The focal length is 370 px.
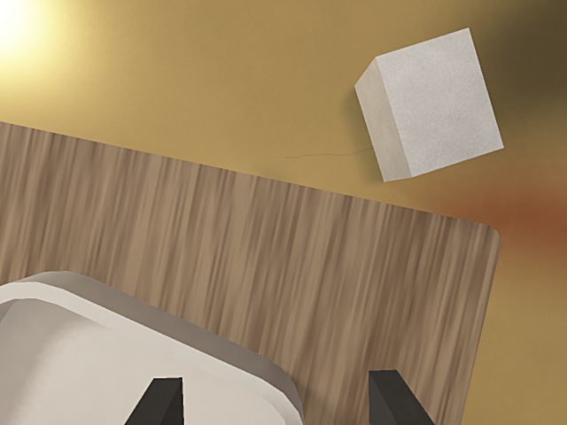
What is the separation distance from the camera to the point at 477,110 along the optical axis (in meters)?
0.16

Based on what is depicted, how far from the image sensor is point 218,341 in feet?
0.63

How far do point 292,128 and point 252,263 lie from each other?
0.08 m

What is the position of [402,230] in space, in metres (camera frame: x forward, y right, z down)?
(0.202, 0.065, 0.010)

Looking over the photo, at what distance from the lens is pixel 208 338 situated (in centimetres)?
19.1

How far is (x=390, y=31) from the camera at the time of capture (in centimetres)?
19.9

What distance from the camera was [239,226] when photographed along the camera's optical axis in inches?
7.82

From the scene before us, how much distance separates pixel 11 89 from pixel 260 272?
6.39 inches

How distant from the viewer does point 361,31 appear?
19.9cm

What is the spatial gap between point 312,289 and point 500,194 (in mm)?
117

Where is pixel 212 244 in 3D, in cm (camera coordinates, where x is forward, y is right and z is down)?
(19.8, -3.9, 1.7)

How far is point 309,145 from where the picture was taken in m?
0.20

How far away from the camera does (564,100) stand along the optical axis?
20.4cm

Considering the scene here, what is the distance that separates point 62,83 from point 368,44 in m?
0.16

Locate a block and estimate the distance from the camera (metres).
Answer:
(427, 106), 0.161 metres
